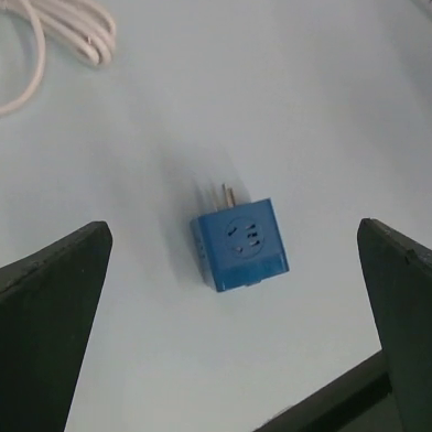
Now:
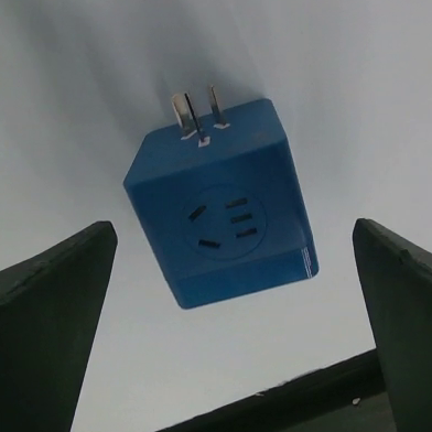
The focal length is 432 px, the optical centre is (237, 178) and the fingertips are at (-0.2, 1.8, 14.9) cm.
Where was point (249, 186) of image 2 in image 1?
[256, 218]
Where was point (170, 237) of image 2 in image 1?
[217, 244]
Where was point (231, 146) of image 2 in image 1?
[246, 203]
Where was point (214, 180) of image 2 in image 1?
[240, 214]
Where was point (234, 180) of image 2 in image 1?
[249, 215]
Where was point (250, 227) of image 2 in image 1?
[256, 240]
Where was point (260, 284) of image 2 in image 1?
[260, 275]
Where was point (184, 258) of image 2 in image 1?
[223, 257]
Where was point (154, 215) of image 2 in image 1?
[211, 232]
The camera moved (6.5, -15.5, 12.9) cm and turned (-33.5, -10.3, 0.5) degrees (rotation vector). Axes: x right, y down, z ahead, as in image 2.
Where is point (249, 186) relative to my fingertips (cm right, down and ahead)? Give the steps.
In image 1: (256, 218)
Lens distortion: small
With the camera's turn undone = (256, 218) rotated by (33.5, 10.3, -0.5) degrees = (345, -58)
Parallax in y = -58 - 186 = -244 px
Pixels from centre = -58 - 178 = -236 px
Depth = (focal length * move down - pixels from centre * move ahead) / parallax = (432 * (-15.5) - (-236) * 12.9) / (-244) = (-6696 - (-3044.4)) / (-244) = -3651.6 / (-244) = 15.0 cm
Right of the camera = (x - centre x) * depth / focal length = (249 - 237) * 15.0 / 432 = 0.4 cm
Down from the camera = (y - centre y) * depth / focal length = (186 - 178) * 15.0 / 432 = 0.3 cm
Offset = (right, down, depth) - fingertips = (0.4, 0.3, 15.0) - (-0.2, 1.8, 14.9) = (0.6, -1.5, 0.1) cm
Would closing now pinch that exact spot? maybe
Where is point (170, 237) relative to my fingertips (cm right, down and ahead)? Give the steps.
In image 1: (217, 244)
Lens distortion: small
With the camera's turn undone = (217, 244) rotated by (33.5, 10.3, -0.5) degrees = (299, -23)
Parallax in y = -23 - 237 = -260 px
Pixels from centre = -23 - 178 = -201 px
Depth = (focal length * move down - pixels from centre * move ahead) / parallax = (432 * (-15.5) - (-201) * 12.9) / (-260) = (-6696 - (-2592.9)) / (-260) = -4103.1 / (-260) = 15.8 cm
Right of the camera = (x - centre x) * depth / focal length = (170 - 237) * 15.8 / 432 = -2.5 cm
Down from the camera = (y - centre y) * depth / focal length = (237 - 178) * 15.8 / 432 = 2.2 cm
Offset = (right, down, depth) - fingertips = (-2.5, 2.2, 15.8) - (-0.2, 1.8, 14.9) = (-2.3, 0.4, 0.9) cm
Would closing now pinch that exact spot? maybe
